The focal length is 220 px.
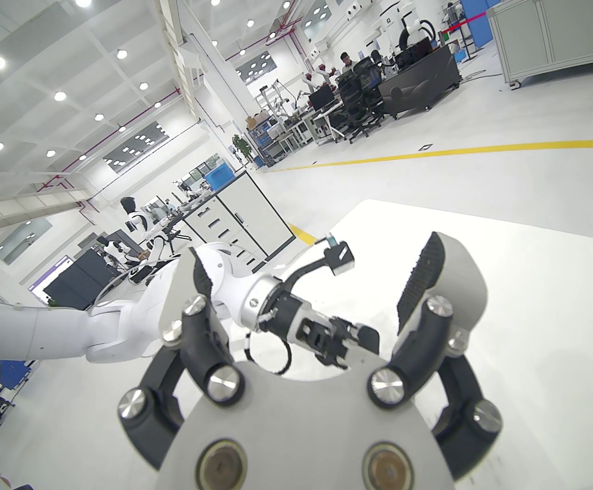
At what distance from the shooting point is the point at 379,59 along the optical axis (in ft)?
12.071

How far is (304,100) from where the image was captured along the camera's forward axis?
243.19 inches

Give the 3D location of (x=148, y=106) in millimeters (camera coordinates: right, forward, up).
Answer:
(-4178, 5770, 3540)

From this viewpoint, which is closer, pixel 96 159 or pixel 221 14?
pixel 221 14

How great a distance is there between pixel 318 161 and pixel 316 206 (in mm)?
2060

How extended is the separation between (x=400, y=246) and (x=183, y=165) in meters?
7.018

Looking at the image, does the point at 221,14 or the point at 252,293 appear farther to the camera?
the point at 221,14

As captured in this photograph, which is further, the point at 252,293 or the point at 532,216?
the point at 532,216

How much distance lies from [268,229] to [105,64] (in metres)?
4.887

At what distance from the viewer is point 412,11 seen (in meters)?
2.831

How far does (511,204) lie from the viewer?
3.900ft

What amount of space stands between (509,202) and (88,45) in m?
5.918

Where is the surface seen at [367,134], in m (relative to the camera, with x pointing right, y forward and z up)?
(1.252, 3.990, 1.830)

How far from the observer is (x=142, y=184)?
5.929m

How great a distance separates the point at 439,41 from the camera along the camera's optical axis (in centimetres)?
340.2

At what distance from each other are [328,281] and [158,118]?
296.43 inches

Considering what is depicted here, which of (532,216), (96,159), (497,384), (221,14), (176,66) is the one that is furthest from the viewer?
(96,159)

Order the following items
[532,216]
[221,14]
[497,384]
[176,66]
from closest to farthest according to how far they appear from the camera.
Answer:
[497,384]
[532,216]
[221,14]
[176,66]

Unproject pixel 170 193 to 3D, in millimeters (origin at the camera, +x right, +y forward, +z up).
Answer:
(-3712, 6248, 1200)

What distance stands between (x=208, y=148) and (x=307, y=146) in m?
2.930

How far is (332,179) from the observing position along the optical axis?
325.3 centimetres

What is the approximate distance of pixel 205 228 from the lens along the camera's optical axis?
205.1cm

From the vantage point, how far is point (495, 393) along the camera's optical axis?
0.231 m
